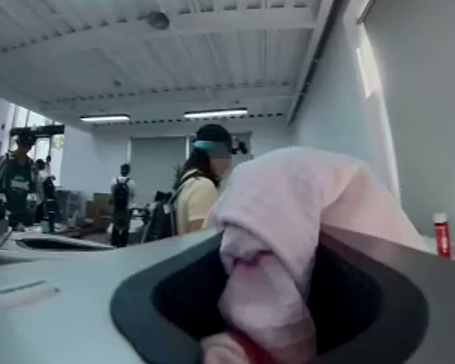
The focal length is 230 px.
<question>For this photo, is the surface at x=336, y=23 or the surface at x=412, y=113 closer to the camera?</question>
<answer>Between the surface at x=412, y=113 and the surface at x=336, y=23, the nearer to the camera turns out to be the surface at x=412, y=113.</answer>
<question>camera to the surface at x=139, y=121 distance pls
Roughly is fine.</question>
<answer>The surface at x=139, y=121 appears at a camera distance of 4.7 m.</answer>
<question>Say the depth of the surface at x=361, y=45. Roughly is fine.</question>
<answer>In camera coordinates, the surface at x=361, y=45 has a depth of 1.4 m.</answer>
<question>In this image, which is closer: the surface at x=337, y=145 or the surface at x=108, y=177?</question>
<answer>Between the surface at x=337, y=145 and the surface at x=108, y=177, the lens is nearest to the surface at x=337, y=145.</answer>
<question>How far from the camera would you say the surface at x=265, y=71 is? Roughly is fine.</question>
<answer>Looking through the camera, the surface at x=265, y=71 is about 3.1 m away.</answer>
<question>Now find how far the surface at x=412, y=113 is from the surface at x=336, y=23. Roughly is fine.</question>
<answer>In the real scene, the surface at x=336, y=23 and the surface at x=412, y=113 are separated by 1.3 m, point to point.</answer>
